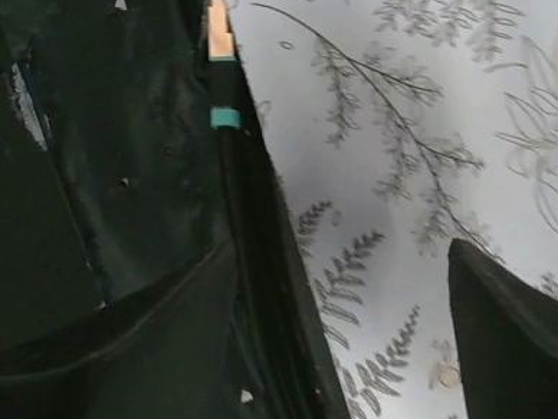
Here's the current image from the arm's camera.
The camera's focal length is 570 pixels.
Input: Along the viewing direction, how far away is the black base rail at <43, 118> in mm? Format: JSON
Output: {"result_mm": 205}
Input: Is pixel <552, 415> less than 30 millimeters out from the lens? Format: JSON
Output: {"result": false}
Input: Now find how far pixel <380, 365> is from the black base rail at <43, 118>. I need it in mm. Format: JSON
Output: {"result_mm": 145}
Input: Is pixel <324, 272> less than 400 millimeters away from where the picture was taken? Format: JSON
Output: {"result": true}
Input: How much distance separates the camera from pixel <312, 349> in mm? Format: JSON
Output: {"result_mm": 204}
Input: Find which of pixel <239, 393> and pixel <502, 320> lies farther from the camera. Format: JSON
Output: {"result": "pixel <239, 393>"}
